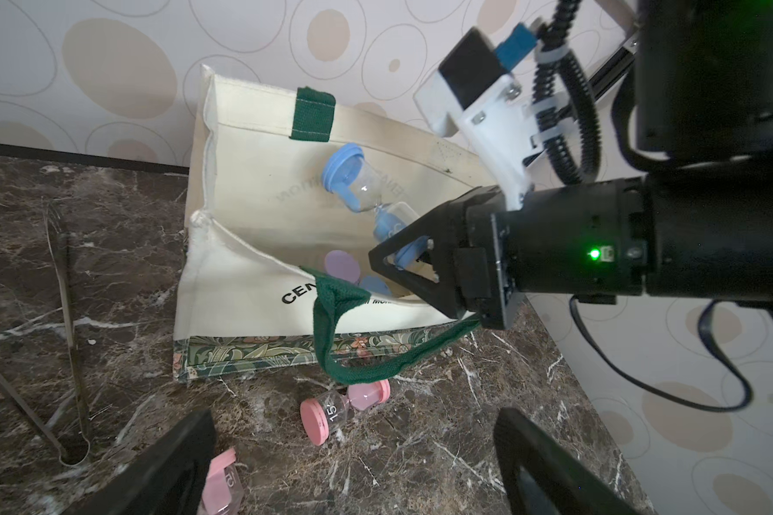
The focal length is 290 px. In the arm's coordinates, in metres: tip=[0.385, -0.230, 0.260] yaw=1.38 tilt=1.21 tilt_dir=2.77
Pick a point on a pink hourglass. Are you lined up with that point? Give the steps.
Pink hourglass: at (365, 396)
Going straight down, the gripper lands at: (236, 486)
Error right in the picture ≈ 0.119 m
Error up in the picture ≈ 0.080 m
Picture right, in the arm's axes = (cos(yaw), sin(yaw)) = (cos(1.38), sin(1.38)) = (0.190, 0.982)
Picture up, in the arm's axes = (-sin(yaw), cos(yaw)) = (-0.982, 0.190)
Move = error right * picture right + error up * picture up = 0.119 * (0.190, 0.982) + 0.080 * (-0.982, 0.190) = (-0.056, 0.132) m
Target = tip + move = (0.385, -0.230) + (-0.056, 0.132) = (0.329, -0.098) m
Length of the move = sqrt((-0.056)^2 + 0.132^2) = 0.143 m
Lined up (within 0.02 m)? 0.143 >= 0.02, so no
